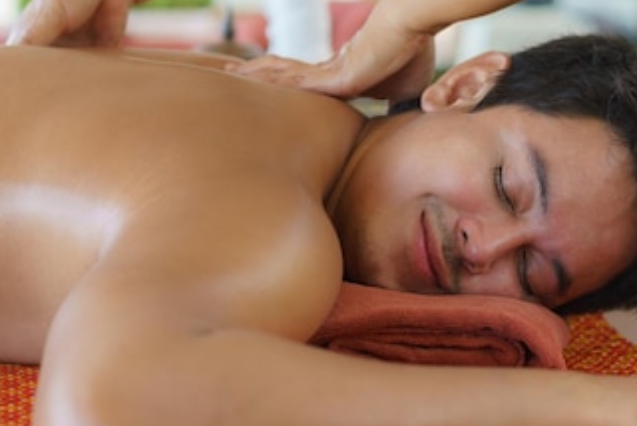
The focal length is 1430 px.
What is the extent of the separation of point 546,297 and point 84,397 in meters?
0.77

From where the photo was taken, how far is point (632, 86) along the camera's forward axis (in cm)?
181

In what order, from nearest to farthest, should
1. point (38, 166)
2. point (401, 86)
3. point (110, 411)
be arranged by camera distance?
1. point (110, 411)
2. point (38, 166)
3. point (401, 86)

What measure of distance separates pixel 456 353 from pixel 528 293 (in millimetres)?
183

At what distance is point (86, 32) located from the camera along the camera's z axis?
2096 mm

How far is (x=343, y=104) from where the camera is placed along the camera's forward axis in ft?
6.35

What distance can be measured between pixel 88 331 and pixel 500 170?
674mm

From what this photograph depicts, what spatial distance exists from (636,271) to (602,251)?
0.34ft

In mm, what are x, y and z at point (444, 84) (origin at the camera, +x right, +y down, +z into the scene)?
(170, -173, 1931)

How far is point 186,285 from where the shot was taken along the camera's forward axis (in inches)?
49.5

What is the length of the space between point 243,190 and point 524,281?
0.45m

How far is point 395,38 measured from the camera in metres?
1.82

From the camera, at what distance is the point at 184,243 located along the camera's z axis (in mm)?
1312

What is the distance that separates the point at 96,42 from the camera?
2110 millimetres

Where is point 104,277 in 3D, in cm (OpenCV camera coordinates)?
(-19, 6, 127)

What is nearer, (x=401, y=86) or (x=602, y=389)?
(x=602, y=389)

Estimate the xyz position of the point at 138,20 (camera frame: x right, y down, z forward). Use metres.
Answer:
(-0.93, -0.99, 7.36)

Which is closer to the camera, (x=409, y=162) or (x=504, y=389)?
(x=504, y=389)

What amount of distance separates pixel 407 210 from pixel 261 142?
22 cm

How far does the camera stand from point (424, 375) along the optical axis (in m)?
1.28

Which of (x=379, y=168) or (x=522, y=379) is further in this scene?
(x=379, y=168)

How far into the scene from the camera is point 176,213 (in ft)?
4.51

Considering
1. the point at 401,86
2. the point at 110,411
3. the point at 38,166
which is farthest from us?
the point at 401,86
